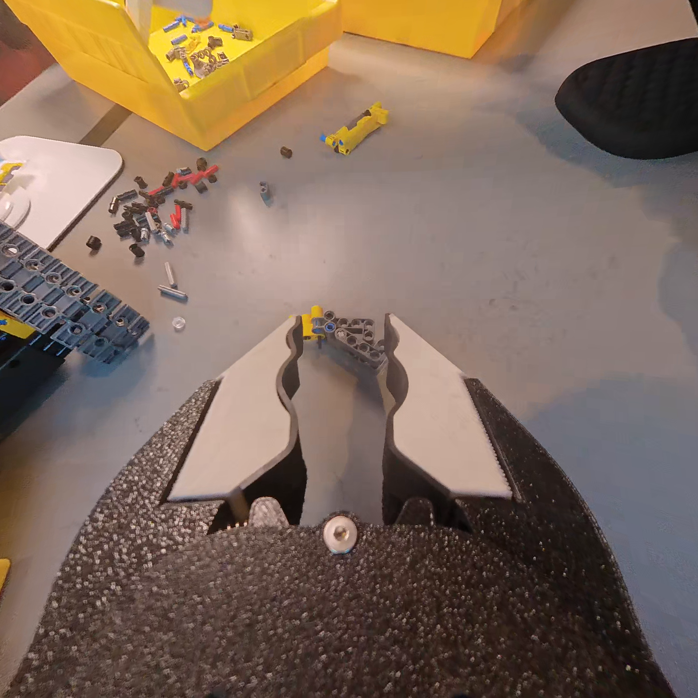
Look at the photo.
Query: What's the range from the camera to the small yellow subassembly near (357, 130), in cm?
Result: 26.5
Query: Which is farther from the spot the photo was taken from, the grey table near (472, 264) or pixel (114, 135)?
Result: pixel (114, 135)
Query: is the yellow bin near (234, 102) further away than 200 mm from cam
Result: yes
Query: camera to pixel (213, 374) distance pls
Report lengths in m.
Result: 0.193
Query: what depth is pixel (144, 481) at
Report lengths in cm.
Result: 6.4
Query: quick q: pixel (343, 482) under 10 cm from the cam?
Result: no
